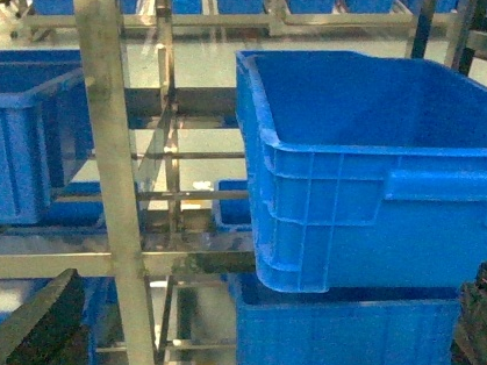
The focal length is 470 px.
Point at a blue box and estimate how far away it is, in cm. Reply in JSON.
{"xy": [342, 331], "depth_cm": 85.3}
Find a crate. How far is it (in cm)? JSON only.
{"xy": [399, 174], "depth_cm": 41.0}
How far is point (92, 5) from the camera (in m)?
0.42
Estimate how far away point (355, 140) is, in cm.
84.7
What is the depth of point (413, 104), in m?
0.82
